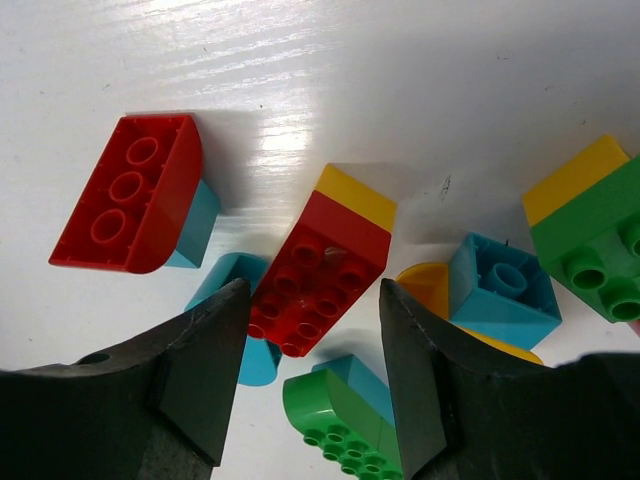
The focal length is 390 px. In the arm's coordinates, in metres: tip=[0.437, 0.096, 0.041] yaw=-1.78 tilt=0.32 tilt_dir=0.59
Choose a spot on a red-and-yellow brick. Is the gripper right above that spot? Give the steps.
Red-and-yellow brick: pixel (325, 262)
Going straight down, the gripper lands at: (313, 286)
Gap right in the image ~ 0.007 m
Gap up in the image ~ 0.022 m
Image right, in the arm's axes = (cos(yaw), sin(yaw)) = (cos(-1.78), sin(-1.78)) = (-0.208, -0.978)
Image up, in the arm's axes = (-sin(yaw), cos(yaw)) = (0.978, -0.208)
Move = gap right * image right + gap up * image up = 0.007 * (-0.208, -0.978) + 0.022 * (0.978, -0.208) = (0.020, -0.011) m
Target = tip + move = (0.437, 0.096) + (0.020, -0.011) = (0.457, 0.085) m
Length of the move = sqrt(0.020**2 + (-0.011)**2) = 0.023 m
Lined up (within 0.02 m)? 0.023 >= 0.02, so no
